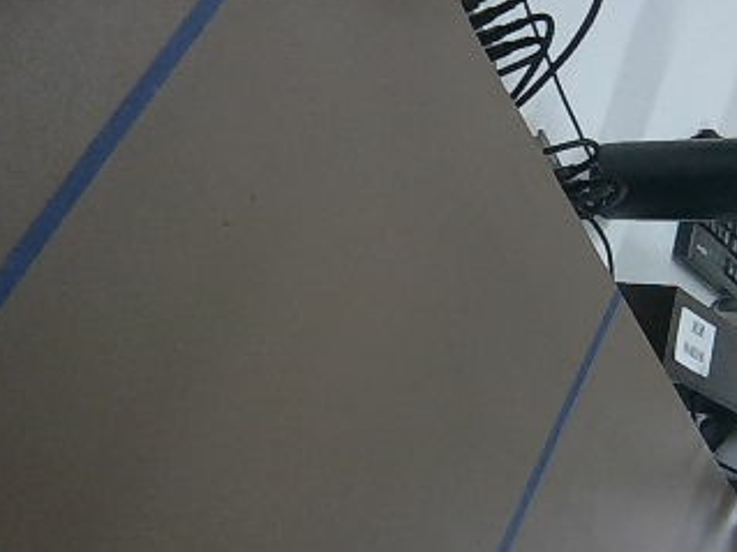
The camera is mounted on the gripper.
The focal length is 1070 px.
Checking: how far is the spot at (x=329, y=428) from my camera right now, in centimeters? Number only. 56.6
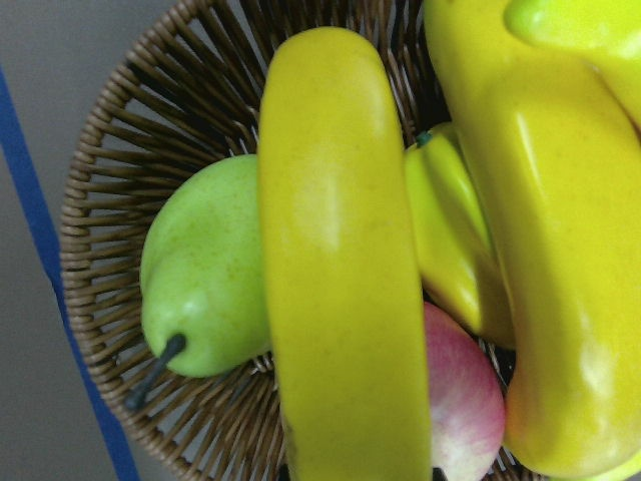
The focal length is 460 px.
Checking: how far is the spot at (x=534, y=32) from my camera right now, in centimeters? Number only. 10.1
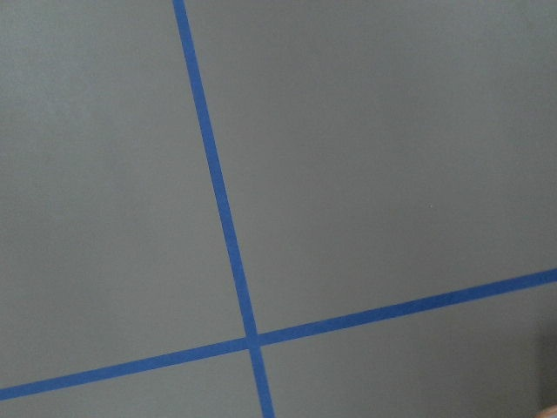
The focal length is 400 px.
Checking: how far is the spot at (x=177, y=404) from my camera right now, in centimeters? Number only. 34.4
